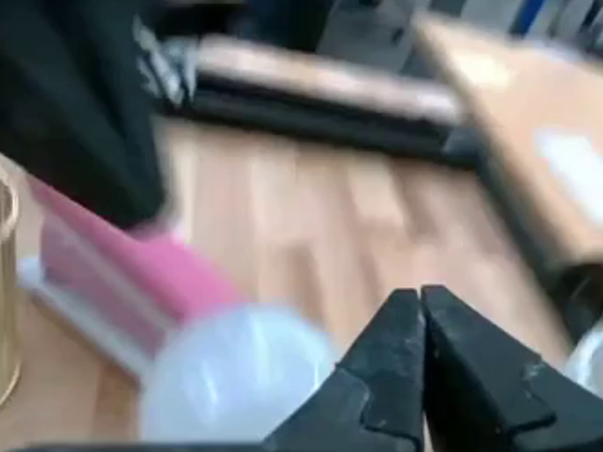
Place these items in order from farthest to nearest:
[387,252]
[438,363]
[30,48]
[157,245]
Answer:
[387,252] > [157,245] > [30,48] > [438,363]

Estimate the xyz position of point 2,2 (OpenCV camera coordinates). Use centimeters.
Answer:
(-6.6, -5.0, 13.7)

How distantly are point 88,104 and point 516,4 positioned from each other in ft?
12.16

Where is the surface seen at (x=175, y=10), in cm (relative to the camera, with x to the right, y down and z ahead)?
(-4.6, -8.1, 22.4)

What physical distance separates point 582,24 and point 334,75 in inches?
144.76

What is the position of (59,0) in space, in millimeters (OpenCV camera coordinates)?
(-60, -56, 151)

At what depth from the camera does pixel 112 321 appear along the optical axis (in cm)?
30.1

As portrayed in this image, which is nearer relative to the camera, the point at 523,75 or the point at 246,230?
the point at 246,230

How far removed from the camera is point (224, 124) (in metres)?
0.51

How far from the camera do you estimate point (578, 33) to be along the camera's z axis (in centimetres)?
365.5

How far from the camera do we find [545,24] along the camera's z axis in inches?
141.28

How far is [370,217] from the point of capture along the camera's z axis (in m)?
0.47

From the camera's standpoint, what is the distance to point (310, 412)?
0.06m

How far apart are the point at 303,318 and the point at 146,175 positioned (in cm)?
23.7

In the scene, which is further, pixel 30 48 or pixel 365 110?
pixel 365 110

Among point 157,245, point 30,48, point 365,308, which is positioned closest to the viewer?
point 30,48

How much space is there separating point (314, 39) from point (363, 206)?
2165 mm

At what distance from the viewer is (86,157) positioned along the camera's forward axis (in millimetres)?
142

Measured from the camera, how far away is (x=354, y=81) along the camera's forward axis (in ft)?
2.13

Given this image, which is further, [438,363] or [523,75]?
[523,75]

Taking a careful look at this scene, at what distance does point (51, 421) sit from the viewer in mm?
279

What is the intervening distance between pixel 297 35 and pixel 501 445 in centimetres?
254.4

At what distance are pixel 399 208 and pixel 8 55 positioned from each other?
1.254ft
